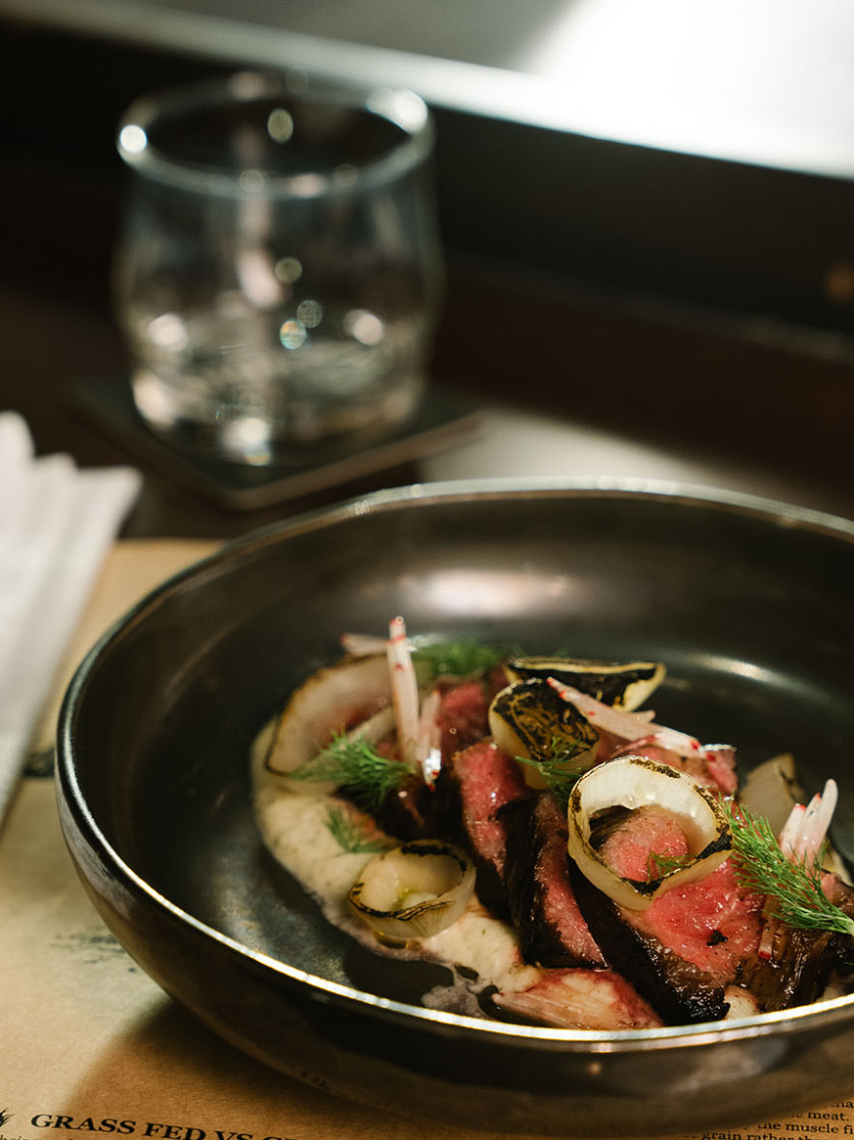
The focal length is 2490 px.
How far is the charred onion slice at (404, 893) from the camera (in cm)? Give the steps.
Edge pixels: (348, 892), (473, 892)
Physical size ≈ 2.6 cm
Size in the image = 473 - 348 = 125 px
Depth = focal length · physical size / size in the image = 2490 · 2.6 / 125 = 51.8 cm
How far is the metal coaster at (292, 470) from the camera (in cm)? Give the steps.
Edge pixels: (68, 404), (479, 422)
Physical size ≈ 12.6 cm
Size in the image = √((479 - 68)² + (422 - 404)²) = 411 px
Depth = focal length · physical size / size in the image = 2490 · 12.6 / 411 = 76.3 cm
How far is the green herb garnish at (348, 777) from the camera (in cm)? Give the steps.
Edge pixels: (293, 777), (413, 772)
Physical size ≈ 2.6 cm
Size in the image = √((413 - 293)² + (777 - 772)²) = 120 px
Depth = focal length · physical size / size in the image = 2490 · 2.6 / 120 = 54.0 cm
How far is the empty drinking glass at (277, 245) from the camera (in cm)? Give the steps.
Edge pixels: (262, 75), (262, 464)
Physical size ≈ 12.0 cm
Size in the image = 464 - 75 = 389 px
Depth = focal length · physical size / size in the image = 2490 · 12.0 / 389 = 76.8 cm
